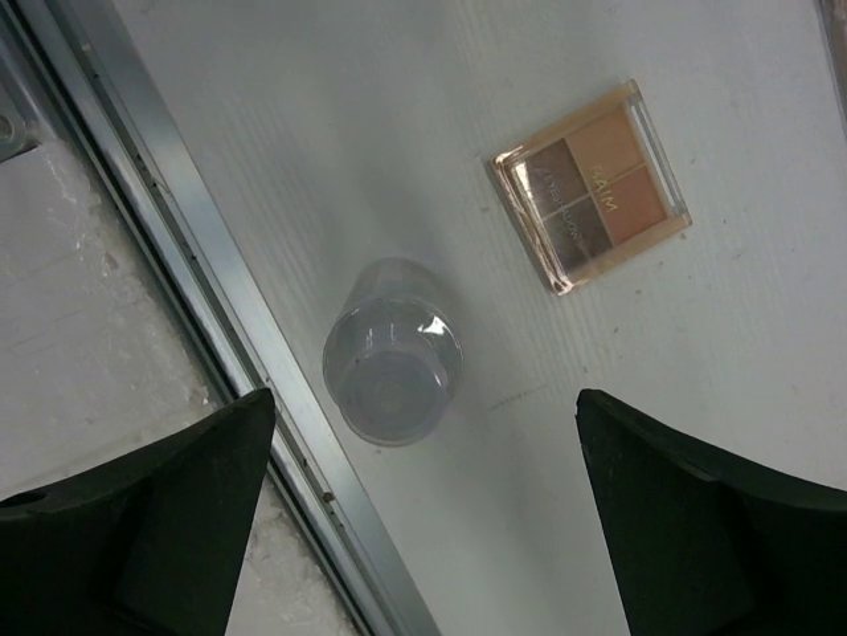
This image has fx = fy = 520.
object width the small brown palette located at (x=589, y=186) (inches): 3
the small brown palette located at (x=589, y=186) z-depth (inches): 9
